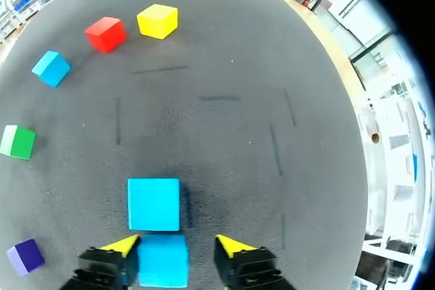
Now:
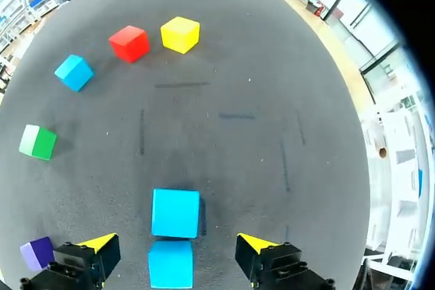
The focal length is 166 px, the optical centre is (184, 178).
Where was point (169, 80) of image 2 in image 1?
[146, 67]
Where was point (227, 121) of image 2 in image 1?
[208, 103]
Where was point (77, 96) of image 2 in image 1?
[55, 91]
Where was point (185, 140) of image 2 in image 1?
[163, 126]
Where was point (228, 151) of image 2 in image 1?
[211, 135]
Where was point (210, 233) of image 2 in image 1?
[198, 225]
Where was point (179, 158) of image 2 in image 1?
[158, 145]
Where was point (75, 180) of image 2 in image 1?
[54, 177]
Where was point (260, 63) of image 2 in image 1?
[243, 45]
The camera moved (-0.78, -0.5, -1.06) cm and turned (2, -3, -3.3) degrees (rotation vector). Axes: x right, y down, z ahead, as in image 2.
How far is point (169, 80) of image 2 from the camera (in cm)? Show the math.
Same point in image 1: (146, 67)
Lens distortion: too large to triangulate
Estimated depth ≈ 13.9 cm
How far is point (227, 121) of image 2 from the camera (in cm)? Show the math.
Same point in image 1: (208, 103)
Lens distortion: too large to triangulate
Estimated depth ≈ 13.6 cm
